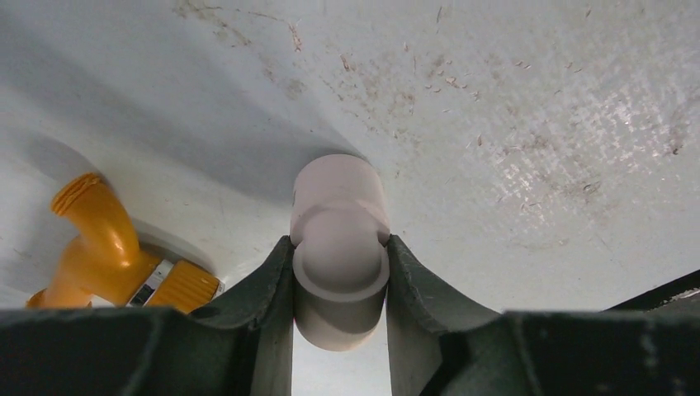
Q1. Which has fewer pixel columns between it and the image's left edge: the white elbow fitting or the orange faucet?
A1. the orange faucet

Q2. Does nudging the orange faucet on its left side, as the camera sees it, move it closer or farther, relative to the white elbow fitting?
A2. closer

